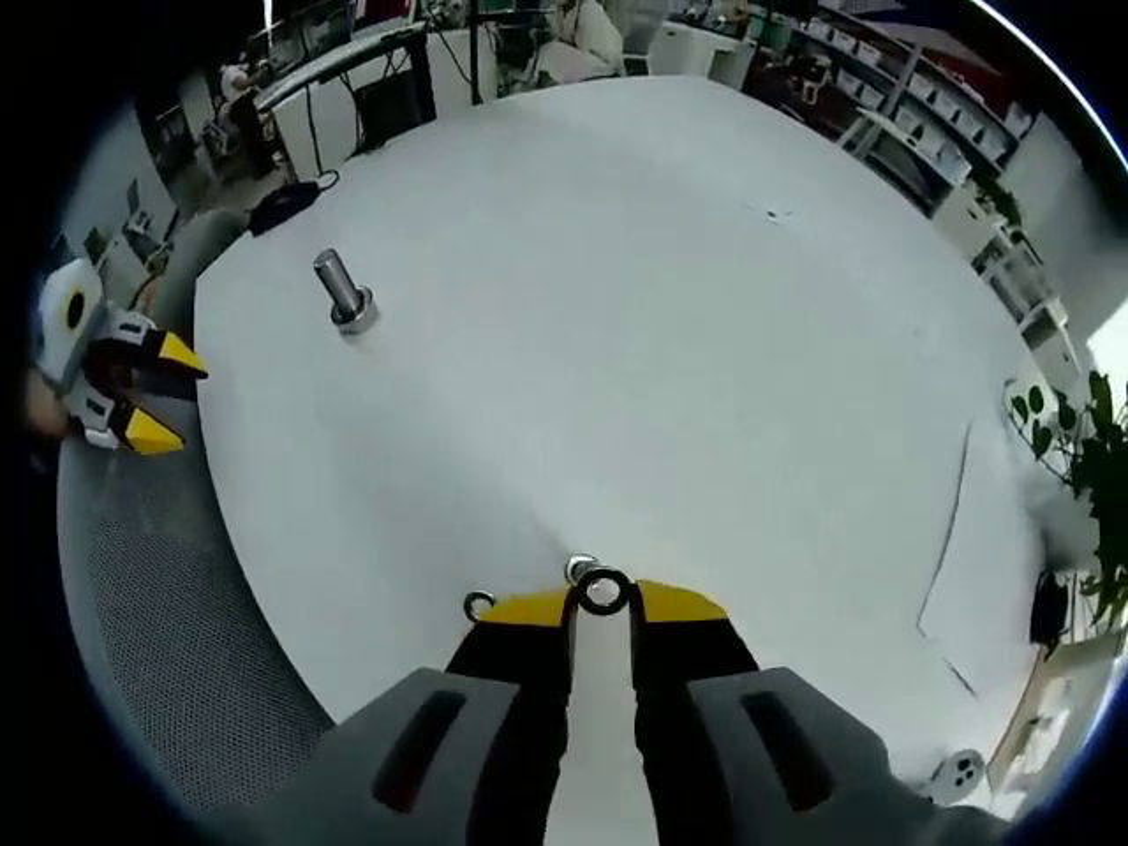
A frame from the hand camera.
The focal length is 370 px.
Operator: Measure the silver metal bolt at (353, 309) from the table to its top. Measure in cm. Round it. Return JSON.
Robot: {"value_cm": 7}
